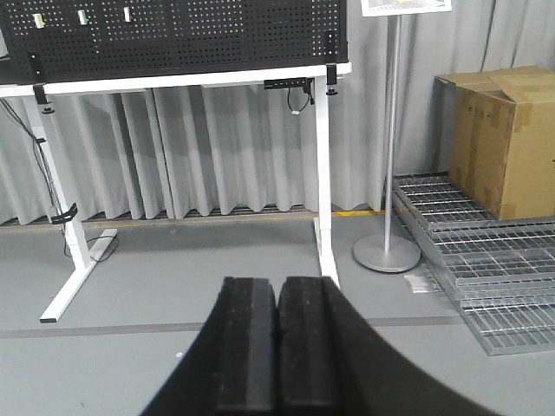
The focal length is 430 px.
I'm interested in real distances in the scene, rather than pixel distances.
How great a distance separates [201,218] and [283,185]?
46.2cm

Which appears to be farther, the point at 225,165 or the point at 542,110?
the point at 225,165

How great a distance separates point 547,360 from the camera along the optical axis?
1.259 m

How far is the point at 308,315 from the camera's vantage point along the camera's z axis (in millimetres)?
101

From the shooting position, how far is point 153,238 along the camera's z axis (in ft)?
6.973

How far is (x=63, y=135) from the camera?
2.124m

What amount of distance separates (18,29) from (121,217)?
1.221 meters

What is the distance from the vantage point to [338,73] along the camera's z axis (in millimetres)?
1276

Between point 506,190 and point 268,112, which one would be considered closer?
point 506,190

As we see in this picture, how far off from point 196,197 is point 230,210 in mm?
187

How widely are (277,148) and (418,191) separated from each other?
69.2 centimetres

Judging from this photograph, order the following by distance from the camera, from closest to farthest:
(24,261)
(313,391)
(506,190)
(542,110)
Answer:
(313,391)
(542,110)
(506,190)
(24,261)

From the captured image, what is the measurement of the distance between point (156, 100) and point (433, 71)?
52.07 inches

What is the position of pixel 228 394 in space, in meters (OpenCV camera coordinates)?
(-0.008, 0.033, 0.072)

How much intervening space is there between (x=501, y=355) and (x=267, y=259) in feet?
3.102

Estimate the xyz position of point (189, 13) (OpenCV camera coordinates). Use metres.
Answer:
(-0.243, -0.519, 1.229)

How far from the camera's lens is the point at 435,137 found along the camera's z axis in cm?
224.7

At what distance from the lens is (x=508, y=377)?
121.5cm

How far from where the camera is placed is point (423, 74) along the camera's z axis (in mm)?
2087

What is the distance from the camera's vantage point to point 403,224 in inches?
80.61

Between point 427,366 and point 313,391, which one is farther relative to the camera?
point 427,366

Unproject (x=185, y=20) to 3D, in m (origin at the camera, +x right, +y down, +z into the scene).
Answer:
(-0.257, -0.502, 1.236)

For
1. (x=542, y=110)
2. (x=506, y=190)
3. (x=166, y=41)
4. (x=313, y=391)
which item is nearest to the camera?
(x=313, y=391)
